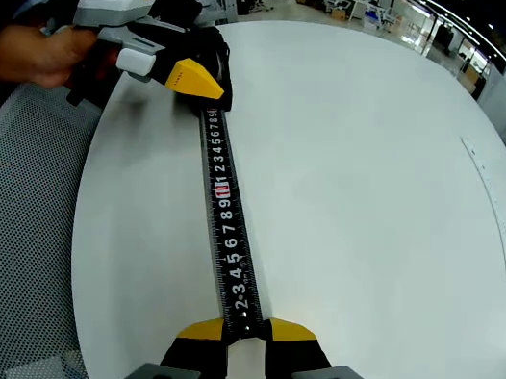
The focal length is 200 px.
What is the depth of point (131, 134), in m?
0.19
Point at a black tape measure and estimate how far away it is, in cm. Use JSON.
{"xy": [233, 266], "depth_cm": 11.6}
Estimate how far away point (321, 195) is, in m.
0.15
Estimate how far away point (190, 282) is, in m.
0.14
